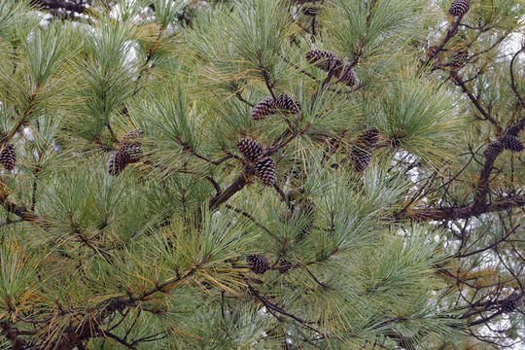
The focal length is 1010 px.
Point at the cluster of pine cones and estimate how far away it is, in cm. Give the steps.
Pixel: (332, 65)
Edges: (309, 51), (356, 81)
Apparent size = sqrt((356 - 309)^2 + (81 - 51)^2) = 56 px
Physical size ≈ 15.6 cm
Distance from the camera = focal length * physical size / apparent size = 1010 * 15.6 / 56 = 281.4 cm
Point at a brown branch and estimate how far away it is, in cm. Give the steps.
Pixel: (280, 309)
Edges: (248, 289), (322, 333)
Apparent size = sqrt((322 - 248)^2 + (333 - 289)^2) = 86 px
Physical size ≈ 27.5 cm
Distance from the camera = focal length * physical size / apparent size = 1010 * 27.5 / 86 = 323.0 cm
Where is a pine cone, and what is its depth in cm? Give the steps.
Pixel: (320, 58)
Edges: (306, 53), (335, 57)
Apparent size = sqrt((335 - 306)^2 + (57 - 53)^2) = 29 px
Physical size ≈ 8.2 cm
Distance from the camera = focal length * physical size / apparent size = 1010 * 8.2 / 29 = 285.6 cm
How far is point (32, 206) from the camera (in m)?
3.075
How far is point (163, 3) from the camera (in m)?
3.900
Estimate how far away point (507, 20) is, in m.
4.064
